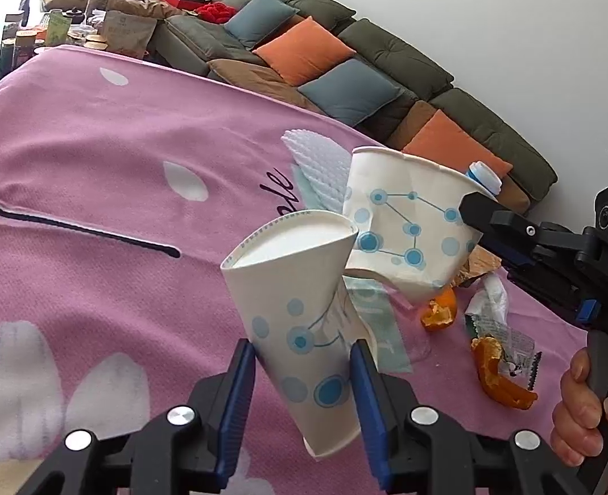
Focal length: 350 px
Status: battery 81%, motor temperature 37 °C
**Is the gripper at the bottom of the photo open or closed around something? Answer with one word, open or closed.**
Closed

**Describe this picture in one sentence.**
Gripper jaws hold a patterned paper cup over a pink cloth with white petal shapes, while another gripper with a hand beside it holds a second cup, and a sofa with colourful cushions is in the background.

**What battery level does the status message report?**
81%

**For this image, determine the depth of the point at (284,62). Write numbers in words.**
Two thousand ninety-eight millimetres.

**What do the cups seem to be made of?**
They seem to be made of paper.

